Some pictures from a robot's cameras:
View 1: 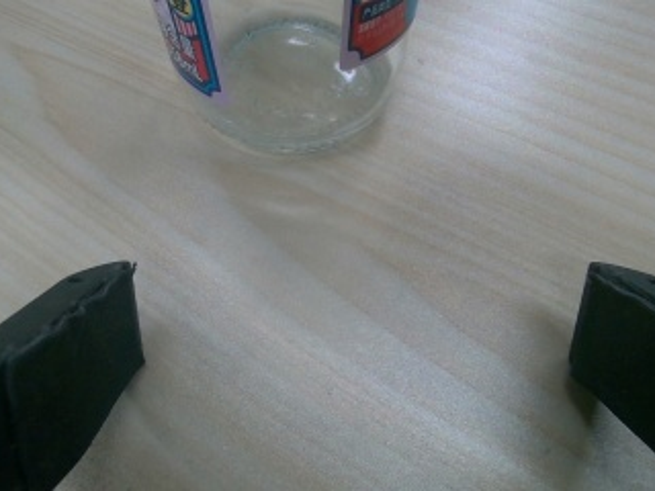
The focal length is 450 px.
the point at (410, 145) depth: 13 cm.
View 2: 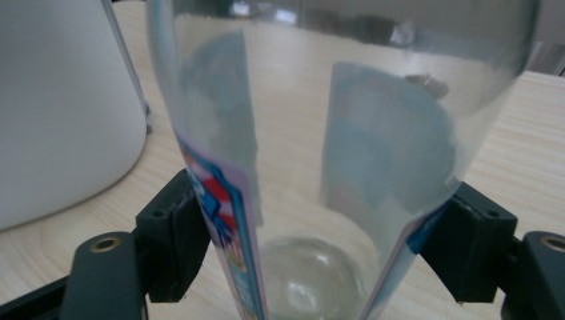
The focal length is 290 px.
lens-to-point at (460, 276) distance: 7 cm.
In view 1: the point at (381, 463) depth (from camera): 9 cm.
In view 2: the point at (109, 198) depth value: 18 cm.
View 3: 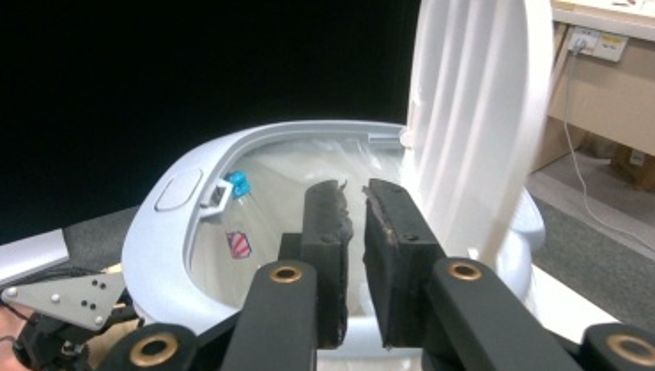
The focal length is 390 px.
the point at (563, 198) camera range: 169 cm.
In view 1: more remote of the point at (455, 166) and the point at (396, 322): The point at (455, 166).
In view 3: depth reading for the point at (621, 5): 133 cm.
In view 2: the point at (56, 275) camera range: 15 cm.
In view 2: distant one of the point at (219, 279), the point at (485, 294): The point at (219, 279).
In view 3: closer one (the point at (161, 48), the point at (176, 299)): The point at (176, 299).
